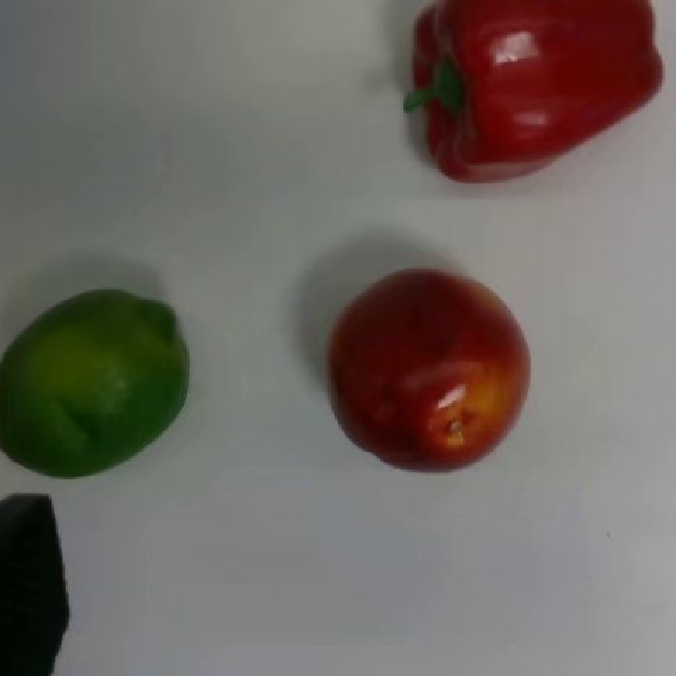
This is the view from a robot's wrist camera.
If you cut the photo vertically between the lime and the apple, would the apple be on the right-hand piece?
Yes.

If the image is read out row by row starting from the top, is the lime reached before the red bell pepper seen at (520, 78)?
No.

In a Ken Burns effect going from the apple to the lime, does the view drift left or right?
Left.

